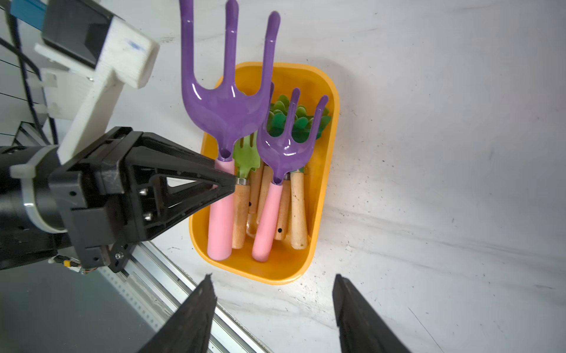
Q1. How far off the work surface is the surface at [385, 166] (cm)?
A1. 0 cm

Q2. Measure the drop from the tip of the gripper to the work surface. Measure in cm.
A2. 20 cm

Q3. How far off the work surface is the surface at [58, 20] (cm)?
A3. 22 cm

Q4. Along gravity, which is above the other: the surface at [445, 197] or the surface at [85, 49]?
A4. the surface at [85, 49]

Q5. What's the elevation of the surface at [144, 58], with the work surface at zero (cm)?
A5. 20 cm

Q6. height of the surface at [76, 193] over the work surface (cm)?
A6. 20 cm

